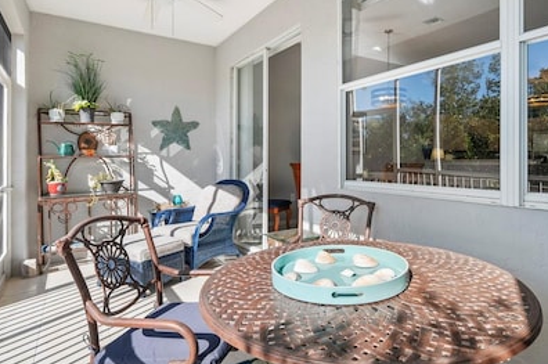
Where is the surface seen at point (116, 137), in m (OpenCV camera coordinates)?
(-2.18, -0.65, 5.07)

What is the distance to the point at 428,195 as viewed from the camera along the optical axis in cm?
228

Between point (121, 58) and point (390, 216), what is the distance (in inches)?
172

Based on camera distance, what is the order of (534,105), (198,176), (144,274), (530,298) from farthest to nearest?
1. (198,176)
2. (144,274)
3. (534,105)
4. (530,298)

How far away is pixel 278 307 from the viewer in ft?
3.94

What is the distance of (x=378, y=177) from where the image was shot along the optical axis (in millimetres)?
2762

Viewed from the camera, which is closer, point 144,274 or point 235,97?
point 144,274

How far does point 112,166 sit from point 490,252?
15.4 ft

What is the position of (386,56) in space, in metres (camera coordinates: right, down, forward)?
(0.90, -1.00, 2.62)

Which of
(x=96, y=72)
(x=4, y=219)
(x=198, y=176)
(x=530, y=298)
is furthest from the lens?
(x=198, y=176)

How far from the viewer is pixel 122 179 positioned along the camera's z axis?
16.7 ft

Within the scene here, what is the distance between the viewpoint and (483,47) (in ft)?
6.22

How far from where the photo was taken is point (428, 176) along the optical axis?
236 centimetres

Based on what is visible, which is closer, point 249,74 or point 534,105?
point 534,105

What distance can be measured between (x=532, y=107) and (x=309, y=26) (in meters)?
2.21

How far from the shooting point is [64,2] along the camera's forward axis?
13.5 ft

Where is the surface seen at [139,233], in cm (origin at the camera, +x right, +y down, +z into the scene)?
(-146, 54, 405)

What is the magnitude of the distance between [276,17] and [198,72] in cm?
206

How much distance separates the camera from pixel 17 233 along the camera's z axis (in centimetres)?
412

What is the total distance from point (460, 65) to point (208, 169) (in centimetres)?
432

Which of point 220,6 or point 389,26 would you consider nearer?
point 389,26

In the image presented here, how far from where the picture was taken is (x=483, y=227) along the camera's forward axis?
1.93 metres

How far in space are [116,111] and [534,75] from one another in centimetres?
480
